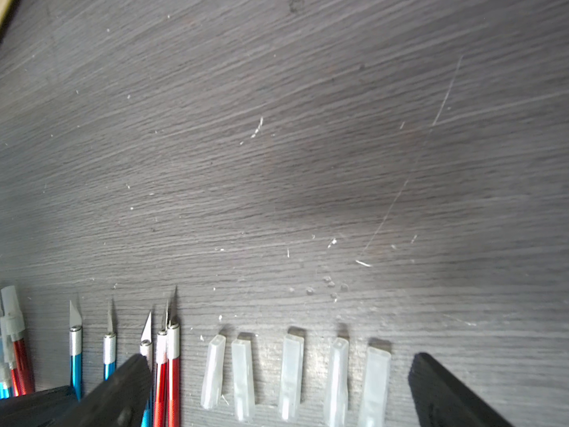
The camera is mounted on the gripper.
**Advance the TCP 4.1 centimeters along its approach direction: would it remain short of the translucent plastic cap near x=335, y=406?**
no

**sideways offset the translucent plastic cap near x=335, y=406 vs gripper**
right: 2.5 centimeters

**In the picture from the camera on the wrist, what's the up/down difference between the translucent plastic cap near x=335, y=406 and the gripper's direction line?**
down: 6.3 centimeters

